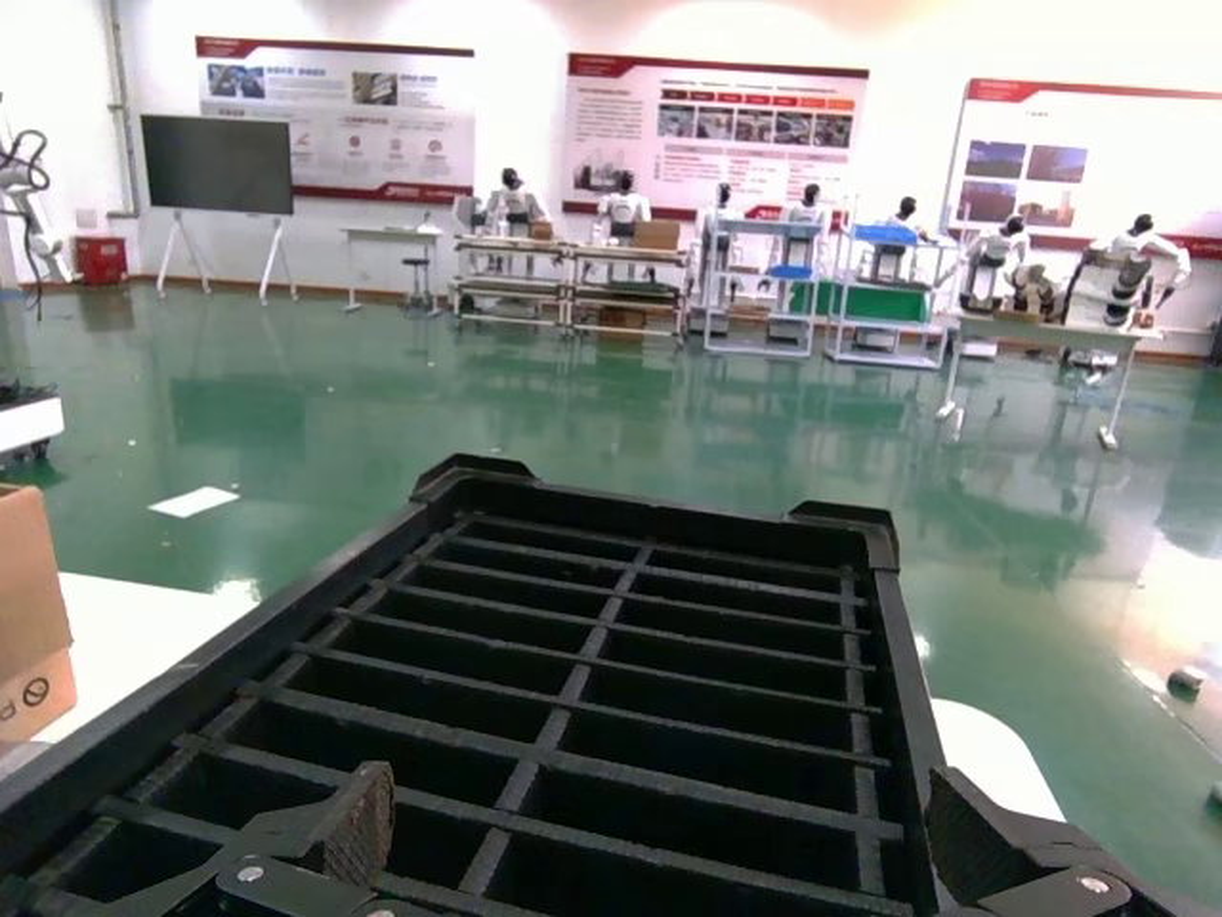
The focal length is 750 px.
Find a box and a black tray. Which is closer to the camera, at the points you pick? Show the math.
Box: pixel (35, 639), depth ≈ 48.6 cm
Black tray: pixel (634, 705), depth ≈ 39.1 cm
Comparison: 39.1 < 48.6
Closer: black tray
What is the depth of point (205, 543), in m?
2.423
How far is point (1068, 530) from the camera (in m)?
3.131
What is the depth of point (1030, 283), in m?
4.530
